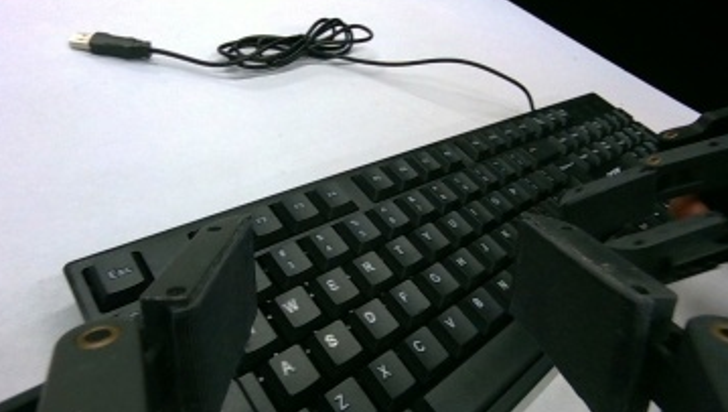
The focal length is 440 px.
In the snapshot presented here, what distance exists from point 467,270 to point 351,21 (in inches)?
12.00

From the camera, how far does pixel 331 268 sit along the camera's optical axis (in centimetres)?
18.1

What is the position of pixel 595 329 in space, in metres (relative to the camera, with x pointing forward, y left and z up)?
(0.074, -0.039, -0.021)

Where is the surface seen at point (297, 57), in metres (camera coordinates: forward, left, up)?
(0.325, 0.049, 0.109)

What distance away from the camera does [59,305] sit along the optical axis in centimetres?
15.5

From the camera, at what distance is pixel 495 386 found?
16.4cm

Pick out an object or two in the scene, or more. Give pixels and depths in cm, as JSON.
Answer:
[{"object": "silver-tipped plug", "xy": [82, 41], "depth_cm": 26.6}]

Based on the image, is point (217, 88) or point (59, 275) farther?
point (217, 88)

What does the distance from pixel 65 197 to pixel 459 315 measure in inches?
6.95

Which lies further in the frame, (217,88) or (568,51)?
(568,51)

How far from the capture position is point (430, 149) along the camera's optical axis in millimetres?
261

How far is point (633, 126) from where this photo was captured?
0.377 meters

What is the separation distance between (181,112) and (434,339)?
18.9 centimetres

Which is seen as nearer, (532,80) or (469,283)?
(469,283)

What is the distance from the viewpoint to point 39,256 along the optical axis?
16.5cm

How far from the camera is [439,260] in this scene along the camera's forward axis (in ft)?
0.670

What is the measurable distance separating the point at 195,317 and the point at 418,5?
51.1cm

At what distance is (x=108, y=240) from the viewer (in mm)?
180
